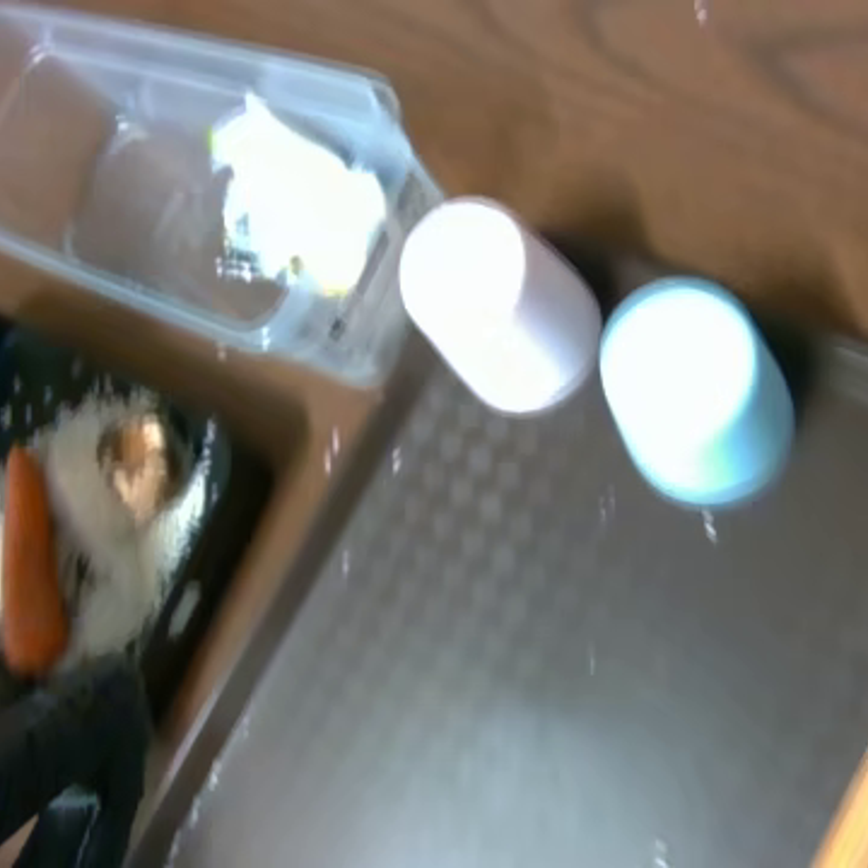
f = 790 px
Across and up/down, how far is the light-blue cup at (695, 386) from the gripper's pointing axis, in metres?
0.049 metres right; 0.029 metres down.
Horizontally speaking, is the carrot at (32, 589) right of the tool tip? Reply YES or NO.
NO.
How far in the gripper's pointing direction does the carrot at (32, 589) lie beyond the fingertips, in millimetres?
279 millimetres.
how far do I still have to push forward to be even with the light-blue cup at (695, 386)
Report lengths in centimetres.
18.5 centimetres.
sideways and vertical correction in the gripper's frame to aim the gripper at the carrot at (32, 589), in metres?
0.288 metres left; 0.186 metres down.
